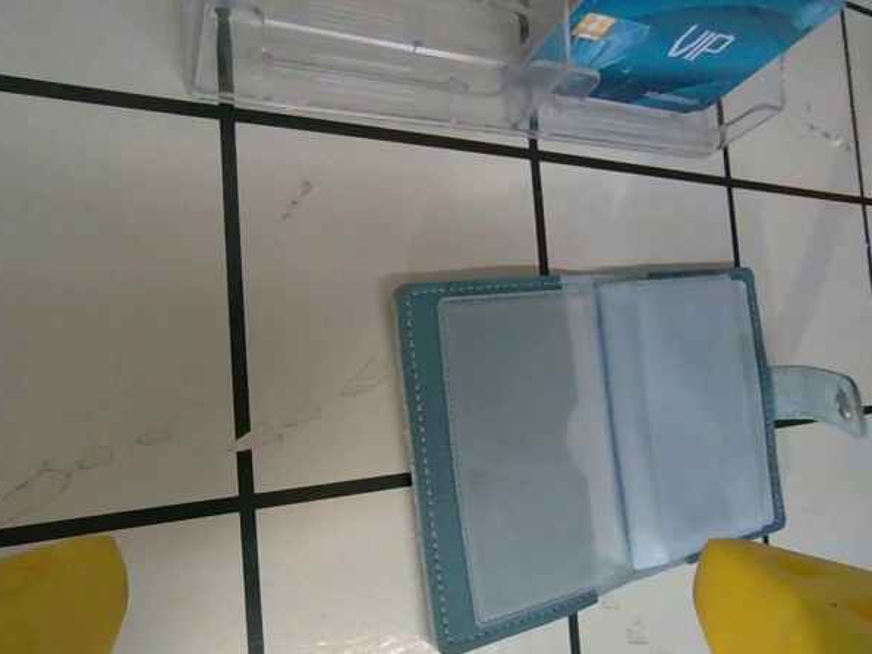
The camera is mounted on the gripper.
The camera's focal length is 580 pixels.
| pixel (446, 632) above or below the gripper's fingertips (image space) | below |
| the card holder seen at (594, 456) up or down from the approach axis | down |
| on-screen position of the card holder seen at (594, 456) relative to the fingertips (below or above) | above |
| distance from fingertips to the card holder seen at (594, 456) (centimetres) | 10.6 |
